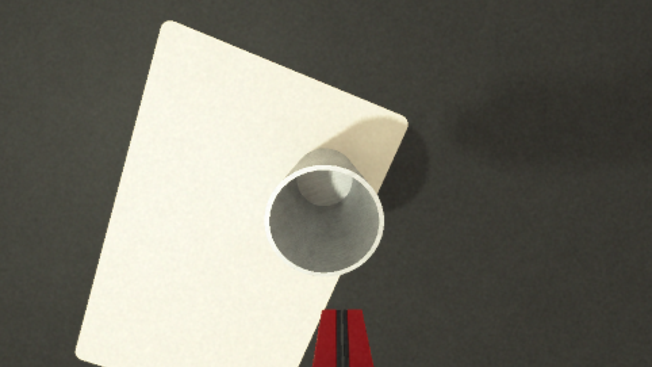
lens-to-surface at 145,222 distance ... 38.9 centimeters
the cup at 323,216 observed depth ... 36.3 centimeters
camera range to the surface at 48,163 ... 37.6 centimeters
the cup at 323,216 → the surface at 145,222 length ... 16.0 centimeters
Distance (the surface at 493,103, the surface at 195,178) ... 25.4 centimeters
